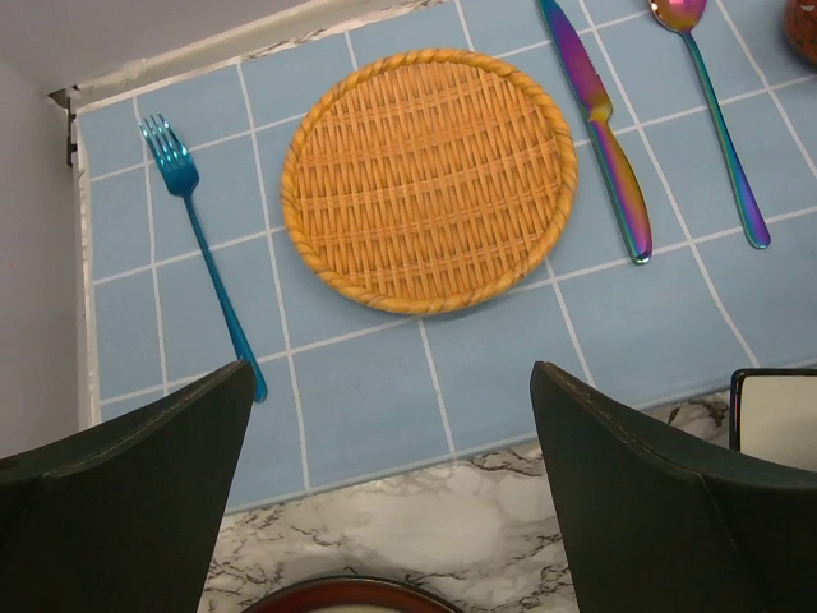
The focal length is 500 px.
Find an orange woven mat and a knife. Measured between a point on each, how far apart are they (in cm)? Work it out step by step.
Orange woven mat: pixel (429, 179), depth ≈ 31.2 cm
Knife: pixel (599, 116), depth ≈ 31.3 cm
Difference across the image ≈ 11.4 cm
Depth difference = 31.3 - 31.2 = 0.1 cm
Straight-line distance = √(difference across the image² + depth difference²) = √(11.4² + 0.1²) = 11.4 cm
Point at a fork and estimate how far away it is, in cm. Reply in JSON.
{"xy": [199, 229], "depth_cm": 33.3}
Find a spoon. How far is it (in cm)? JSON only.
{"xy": [714, 104], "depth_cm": 30.6}
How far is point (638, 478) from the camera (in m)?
0.080
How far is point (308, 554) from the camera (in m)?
0.272
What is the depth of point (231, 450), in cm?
13.3
